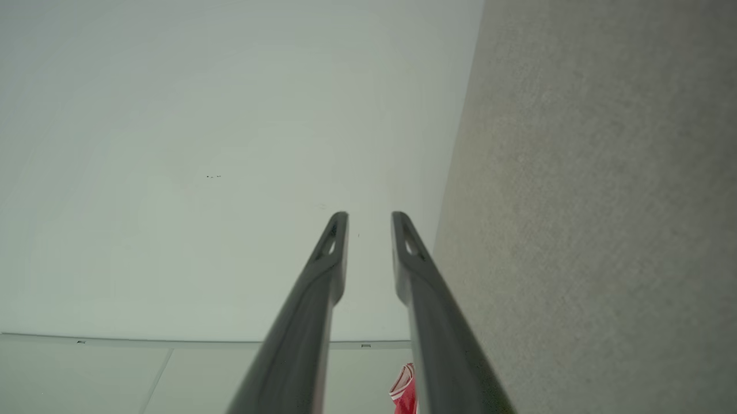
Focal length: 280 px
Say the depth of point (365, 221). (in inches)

28.0 inches

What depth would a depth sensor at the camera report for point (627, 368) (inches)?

4.9 inches

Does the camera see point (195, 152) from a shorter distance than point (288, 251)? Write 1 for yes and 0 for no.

1

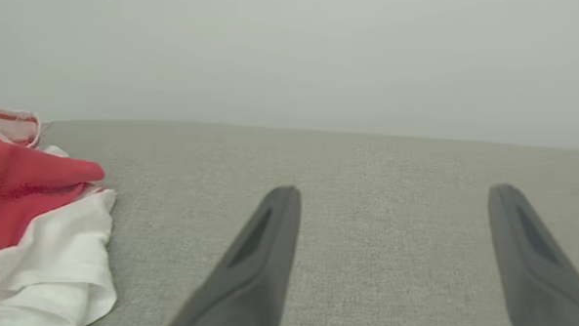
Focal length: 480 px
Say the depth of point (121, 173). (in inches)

16.5 inches

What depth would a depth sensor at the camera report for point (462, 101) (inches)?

24.1 inches

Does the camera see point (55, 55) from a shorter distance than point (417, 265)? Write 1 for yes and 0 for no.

0

